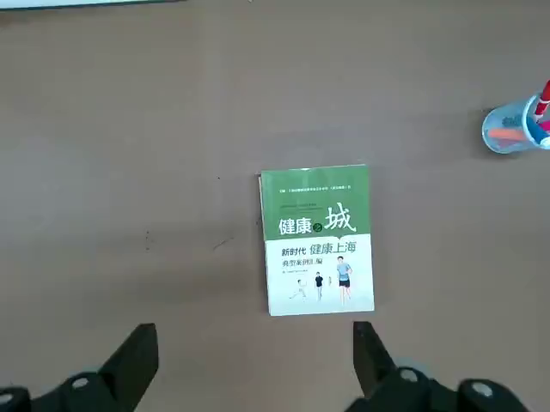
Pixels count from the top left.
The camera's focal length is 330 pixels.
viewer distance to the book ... 54.2cm
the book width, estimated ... 17.2cm
